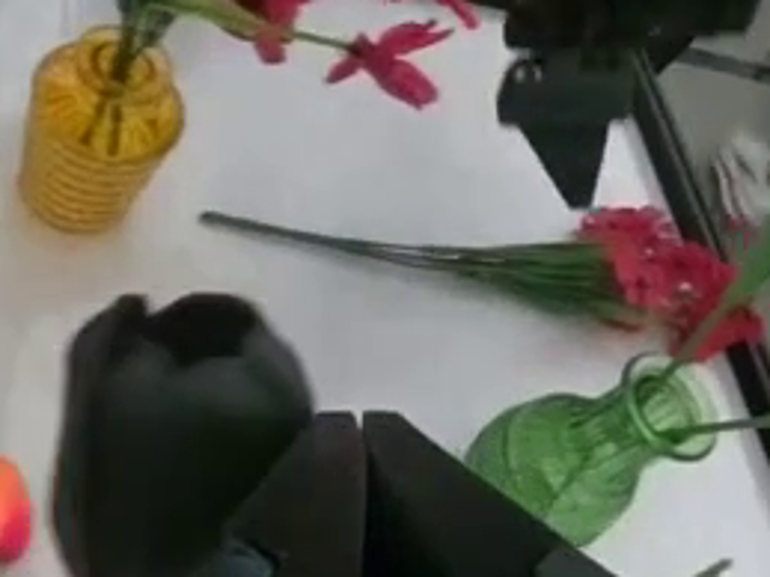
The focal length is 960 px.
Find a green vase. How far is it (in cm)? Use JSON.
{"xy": [560, 453], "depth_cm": 43.9}
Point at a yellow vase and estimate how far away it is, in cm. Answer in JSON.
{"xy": [99, 123], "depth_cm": 43.7}
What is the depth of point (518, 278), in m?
0.592
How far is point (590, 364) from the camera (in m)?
0.592
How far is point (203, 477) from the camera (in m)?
0.101
